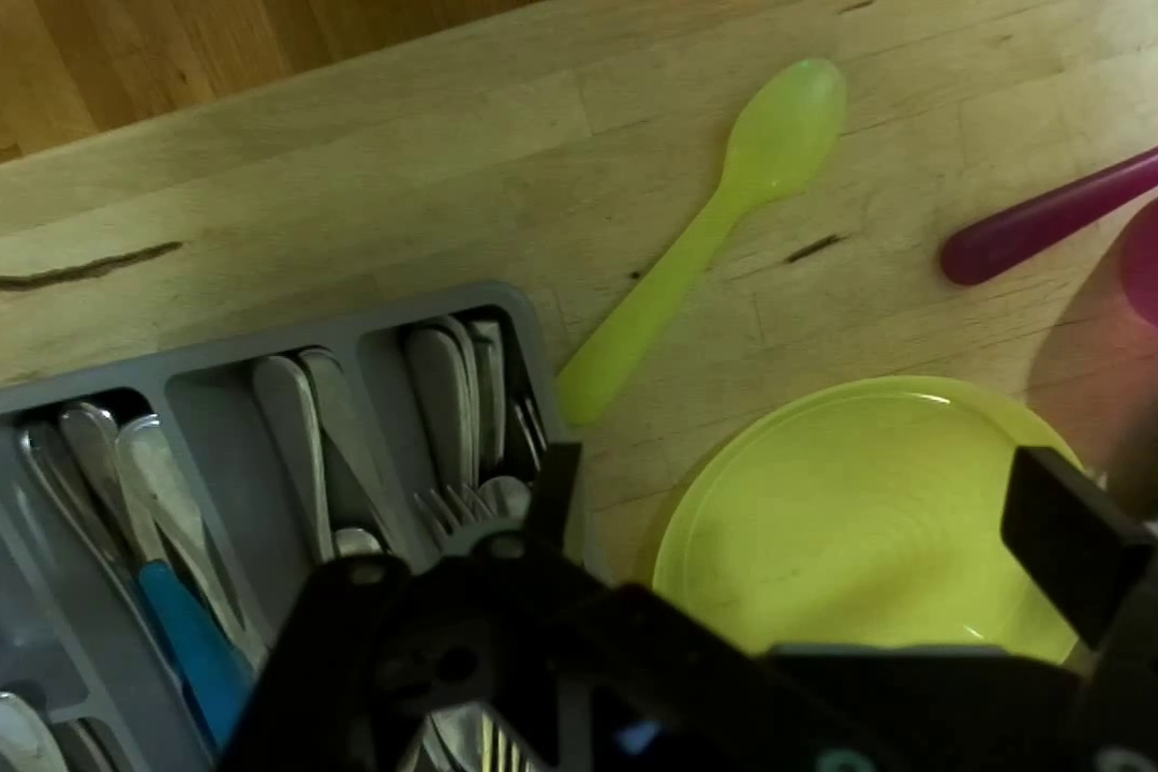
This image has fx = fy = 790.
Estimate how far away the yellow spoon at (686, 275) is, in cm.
28.5
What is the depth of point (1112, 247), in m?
0.299
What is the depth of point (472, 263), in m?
0.286
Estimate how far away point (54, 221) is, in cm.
27.2
